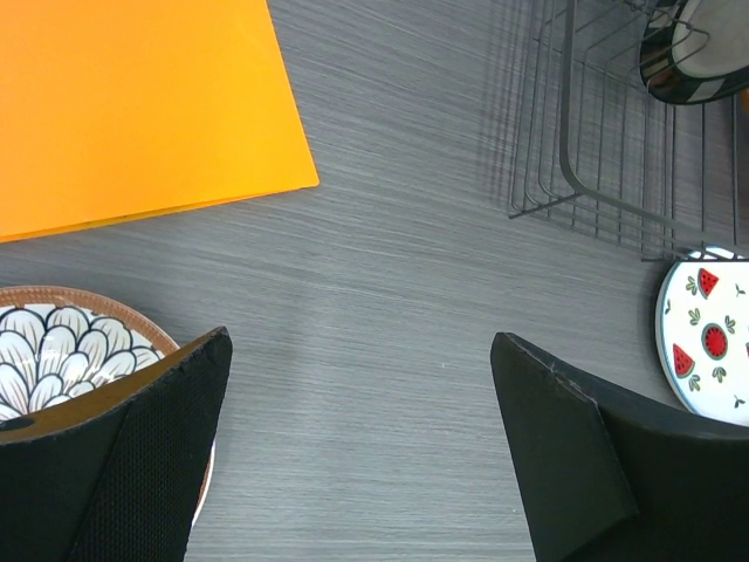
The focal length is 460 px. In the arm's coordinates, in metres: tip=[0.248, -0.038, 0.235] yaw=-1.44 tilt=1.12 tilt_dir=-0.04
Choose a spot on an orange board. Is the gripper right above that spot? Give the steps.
Orange board: at (144, 108)
Going straight down, the gripper lands at: (273, 364)
Gap right in the picture ≈ -0.108 m
Gap up in the picture ≈ 0.190 m
Picture right, in the arm's axes = (cos(yaw), sin(yaw)) = (cos(-1.44), sin(-1.44)) = (0.130, -0.991)
Picture up, in the arm's axes = (-sin(yaw), cos(yaw)) = (0.991, 0.130)
Move = gap right × picture right + gap up × picture up = -0.108 × (0.130, -0.991) + 0.190 × (0.991, 0.130) = (0.174, 0.132) m
New position = tip + move = (0.248, -0.038) + (0.174, 0.132) = (0.422, 0.094) m
Length of the move = √(0.174² + 0.132²) = 0.218 m
Lined up (within 0.02 m)? 0.218 ≥ 0.02, so no
